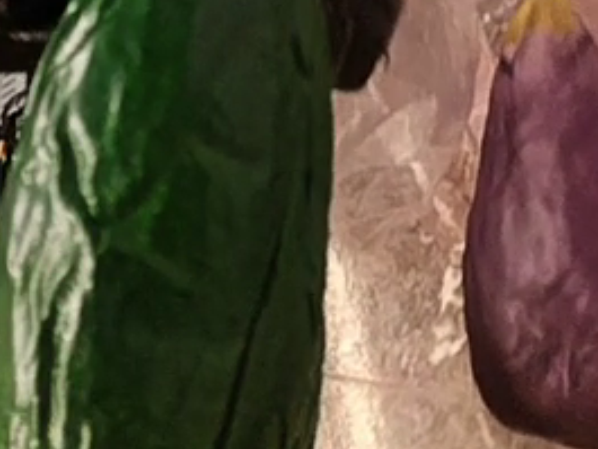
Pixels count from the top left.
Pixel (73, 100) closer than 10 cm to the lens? Yep.
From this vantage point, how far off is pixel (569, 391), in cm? 21.3
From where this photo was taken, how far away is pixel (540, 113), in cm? 21.5
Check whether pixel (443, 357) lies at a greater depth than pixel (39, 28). Yep.
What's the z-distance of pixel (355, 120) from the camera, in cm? 40.9
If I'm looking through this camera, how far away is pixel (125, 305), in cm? 6.0
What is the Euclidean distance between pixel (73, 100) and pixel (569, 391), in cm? 18.9
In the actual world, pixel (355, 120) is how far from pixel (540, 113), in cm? 20.0
